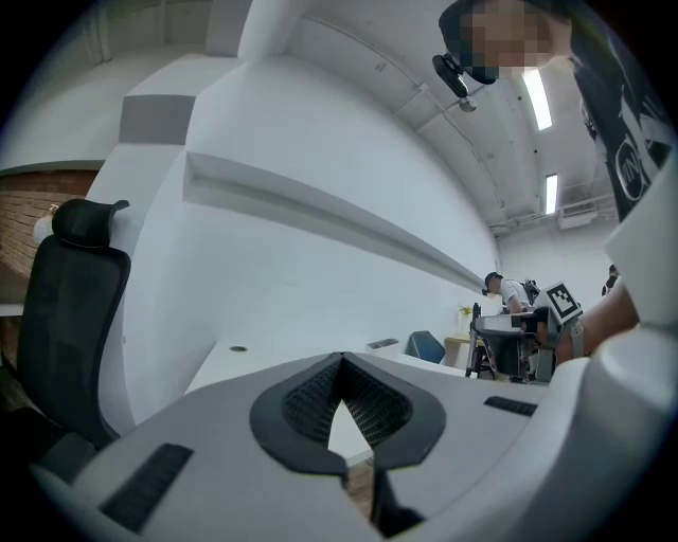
Note to self: check how much farther pixel (x=414, y=192) is from the camera than pixel (x=222, y=362). [mm] Roughly is fine. Return JSON. Answer: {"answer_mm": 765}
If I drew a straight line from pixel (x=222, y=362) to pixel (x=435, y=337), how long would it be in mm? Roughly is fine. Return JSON. Answer: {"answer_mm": 1600}
Which lies at a shorter distance from the camera: pixel (x=224, y=175) or pixel (x=429, y=358)? Return JSON. Answer: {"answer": "pixel (x=224, y=175)"}
distance camera pixel (x=435, y=337)
[mm] Roughly is fine. Return JSON. Answer: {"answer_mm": 1298}
Which is at a greater distance from the camera, pixel (x=417, y=320) or pixel (x=468, y=150)? Return JSON. Answer: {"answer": "pixel (x=468, y=150)"}
